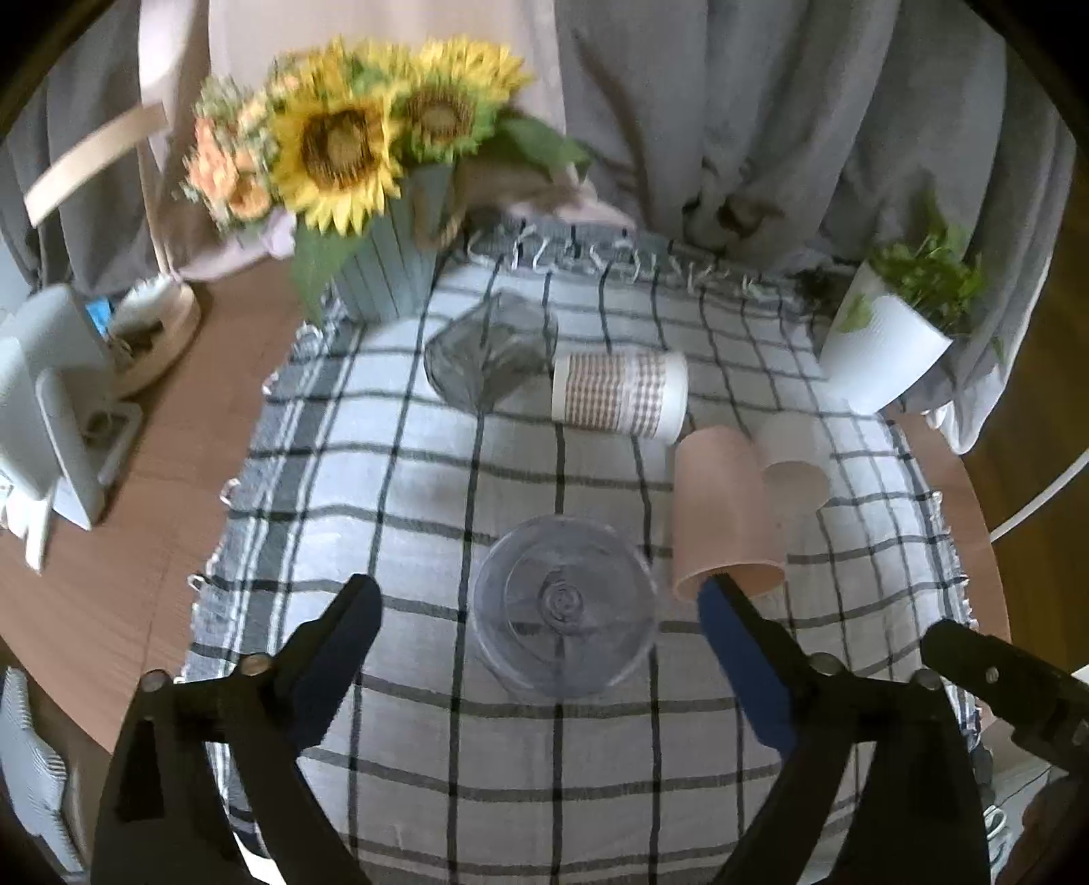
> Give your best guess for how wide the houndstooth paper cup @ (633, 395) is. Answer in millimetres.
approximately 58 millimetres
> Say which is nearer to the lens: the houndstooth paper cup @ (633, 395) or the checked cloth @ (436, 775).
the checked cloth
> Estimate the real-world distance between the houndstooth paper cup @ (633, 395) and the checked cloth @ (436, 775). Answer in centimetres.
approximately 27.1 centimetres
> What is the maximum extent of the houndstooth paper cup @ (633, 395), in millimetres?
approximately 94 millimetres
